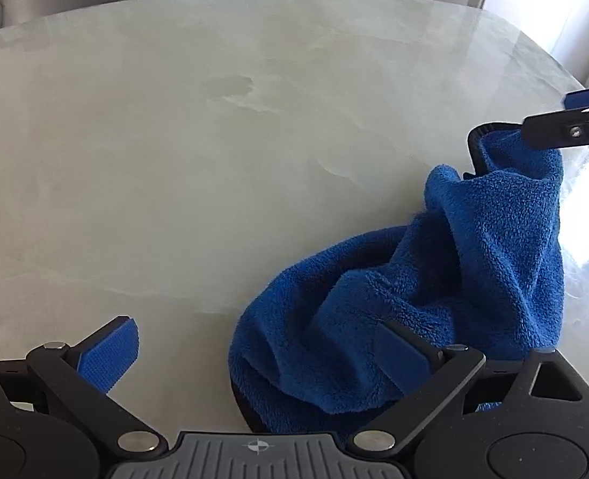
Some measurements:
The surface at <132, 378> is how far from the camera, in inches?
Approx. 7.3 inches.

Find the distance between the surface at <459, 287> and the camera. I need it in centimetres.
Approx. 19.2 centimetres.

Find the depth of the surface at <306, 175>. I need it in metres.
Approx. 0.279 metres.

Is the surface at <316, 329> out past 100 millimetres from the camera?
Yep.

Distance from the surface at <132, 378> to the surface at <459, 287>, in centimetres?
Approx. 17.1 centimetres.

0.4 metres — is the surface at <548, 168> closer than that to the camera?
Yep.

